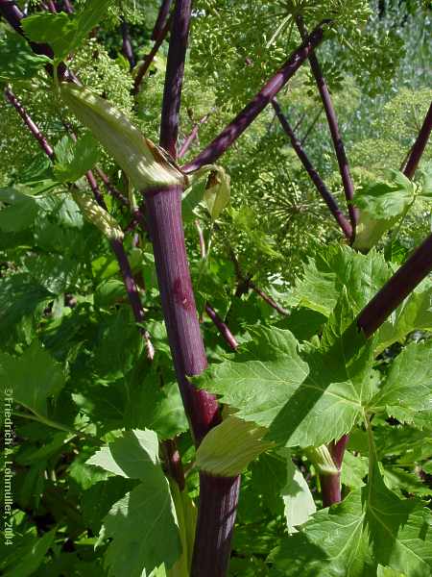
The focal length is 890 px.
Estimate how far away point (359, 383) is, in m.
0.617
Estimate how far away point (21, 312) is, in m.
0.971
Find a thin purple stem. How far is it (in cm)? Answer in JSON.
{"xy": [333, 130], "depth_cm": 95.3}
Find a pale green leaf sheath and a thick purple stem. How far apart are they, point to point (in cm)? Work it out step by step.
Pale green leaf sheath: at (123, 140), depth ≈ 67.3 cm
Thick purple stem: at (180, 306), depth ≈ 65.6 cm
Difference in the image plane ≈ 13.2 cm
Depth difference = 67.3 - 65.6 = 1.7 cm
Straight-line distance = sqrt(difference in the image plane^2 + depth difference^2) = sqrt(13.2^2 + 1.7^2) = 13.3 cm
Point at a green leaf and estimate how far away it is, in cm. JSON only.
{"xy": [300, 382], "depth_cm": 60.4}
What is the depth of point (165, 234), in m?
0.655
